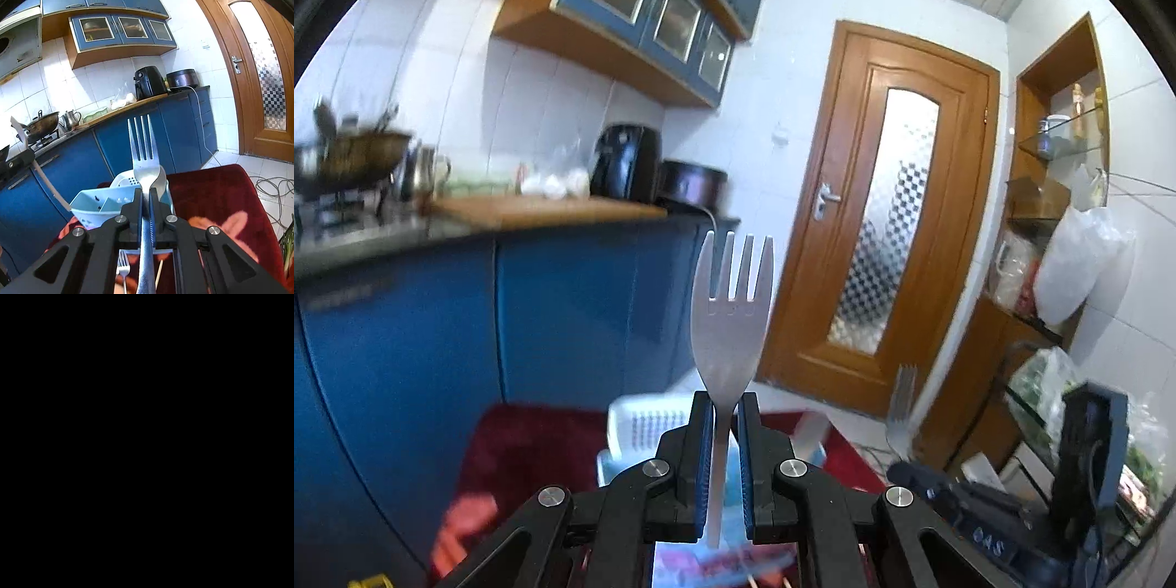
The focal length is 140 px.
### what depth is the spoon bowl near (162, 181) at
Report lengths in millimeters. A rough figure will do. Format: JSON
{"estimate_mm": 139}

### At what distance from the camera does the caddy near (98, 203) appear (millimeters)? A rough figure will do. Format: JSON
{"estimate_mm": 270}

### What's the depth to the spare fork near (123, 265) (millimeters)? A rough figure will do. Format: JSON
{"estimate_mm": 199}

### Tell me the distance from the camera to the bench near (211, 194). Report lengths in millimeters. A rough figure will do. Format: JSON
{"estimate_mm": 321}

